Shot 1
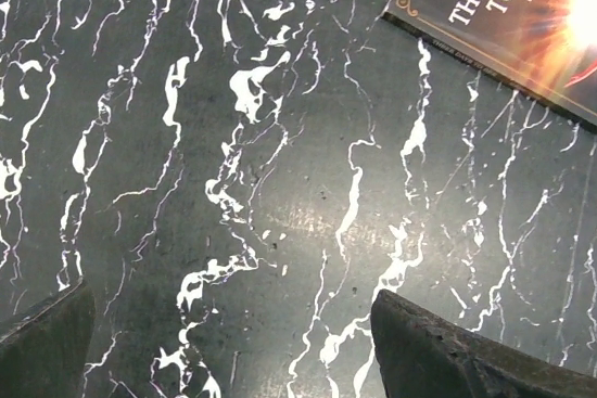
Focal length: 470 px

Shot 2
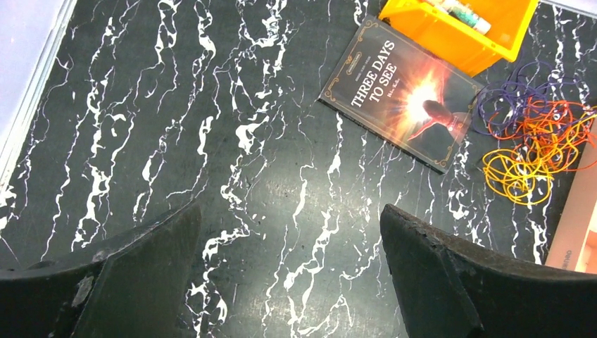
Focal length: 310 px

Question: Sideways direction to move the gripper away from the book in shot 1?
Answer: left

